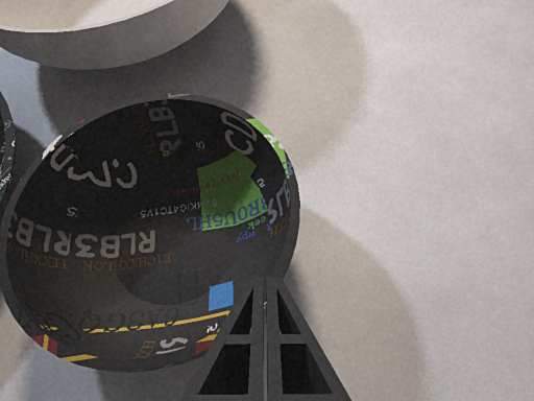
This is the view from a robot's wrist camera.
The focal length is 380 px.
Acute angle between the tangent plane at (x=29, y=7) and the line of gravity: 55 degrees
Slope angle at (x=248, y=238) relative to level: 29 degrees
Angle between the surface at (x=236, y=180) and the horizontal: 36 degrees
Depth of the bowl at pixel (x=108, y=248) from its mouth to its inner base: 4 cm
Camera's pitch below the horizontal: 62 degrees
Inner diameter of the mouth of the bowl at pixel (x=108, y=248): 12 cm
